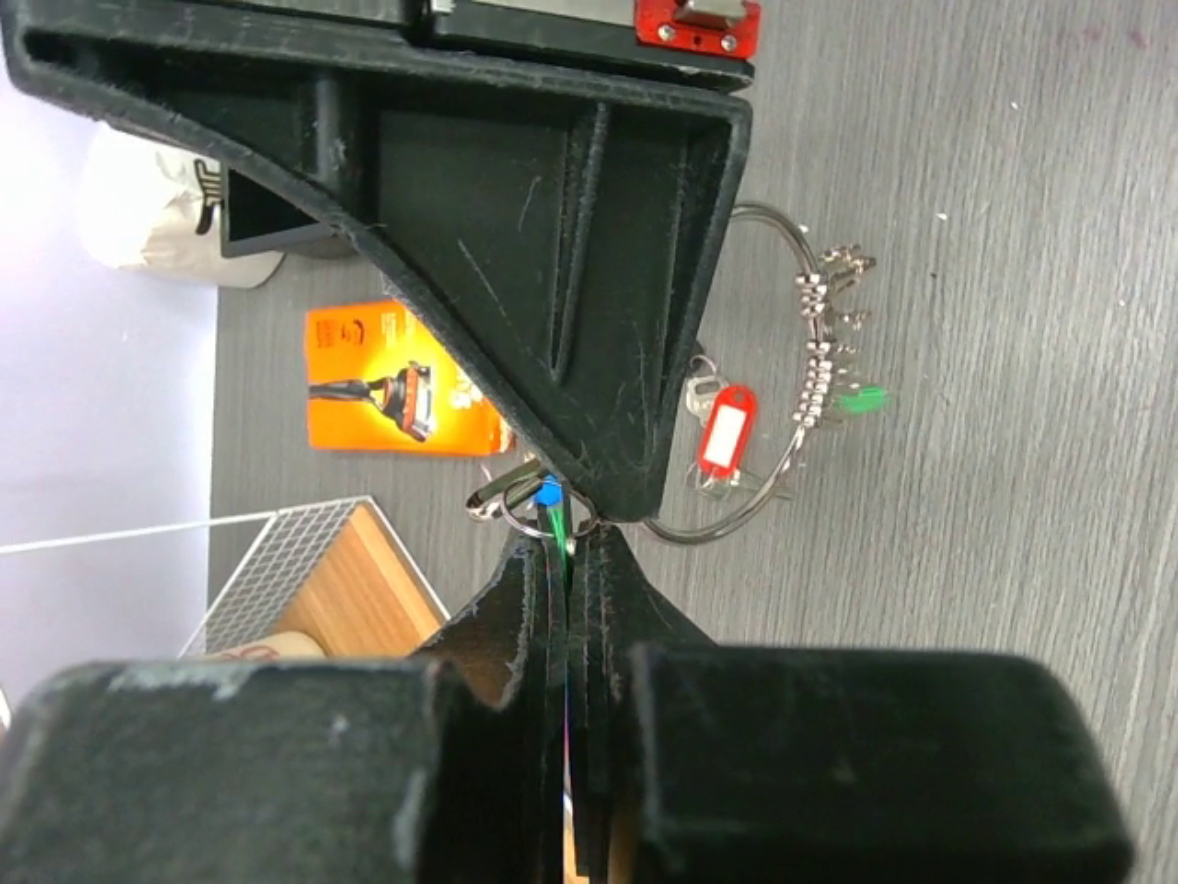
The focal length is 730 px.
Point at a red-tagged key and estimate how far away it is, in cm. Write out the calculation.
Position in the image: (733, 413)
Edge pixels: (714, 475), (742, 387)
Apparent span = √((742 − 714)² + (475 − 387)²) = 92 px
Actual span ≈ 4.7 cm
Distance = focal length × actual span / apparent span = 730 × 4.7 / 92 = 37.3 cm
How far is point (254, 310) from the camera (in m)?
0.59
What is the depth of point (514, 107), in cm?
10.7
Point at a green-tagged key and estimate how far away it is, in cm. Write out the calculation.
Position in the image: (869, 400)
Edge pixels: (841, 409), (888, 393)
Apparent span = √((888 − 841)² + (409 − 393)²) = 50 px
Actual span ≈ 2.2 cm
Distance = focal length × actual span / apparent span = 730 × 2.2 / 50 = 32.1 cm
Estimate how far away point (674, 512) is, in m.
0.39
